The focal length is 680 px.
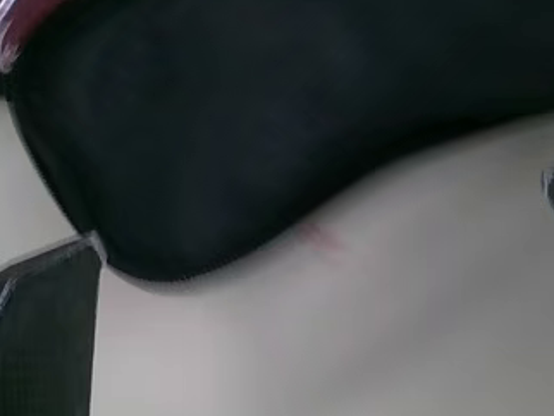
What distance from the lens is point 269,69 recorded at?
8.39 inches

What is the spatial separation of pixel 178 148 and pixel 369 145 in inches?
2.25

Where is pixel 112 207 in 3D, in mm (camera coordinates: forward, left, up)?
(199, 48, 0)

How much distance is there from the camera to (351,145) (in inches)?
7.78

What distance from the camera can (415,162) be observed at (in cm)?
19.4

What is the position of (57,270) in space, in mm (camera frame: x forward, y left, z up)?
(86, 28, -8)

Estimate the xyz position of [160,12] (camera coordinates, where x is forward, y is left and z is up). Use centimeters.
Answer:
(22.9, 4.0, 6.7)

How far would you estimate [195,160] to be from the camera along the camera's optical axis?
7.97 inches

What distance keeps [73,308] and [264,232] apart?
0.10 m

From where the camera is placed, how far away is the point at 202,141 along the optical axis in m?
0.20

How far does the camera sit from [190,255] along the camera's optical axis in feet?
0.62

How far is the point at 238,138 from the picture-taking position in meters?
0.20

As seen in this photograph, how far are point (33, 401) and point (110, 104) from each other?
154 mm

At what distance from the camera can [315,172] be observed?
19.6 cm

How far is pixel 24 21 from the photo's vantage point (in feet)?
0.80

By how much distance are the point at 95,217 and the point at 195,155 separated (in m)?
0.04

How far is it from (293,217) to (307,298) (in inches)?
0.95

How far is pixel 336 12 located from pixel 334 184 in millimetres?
61
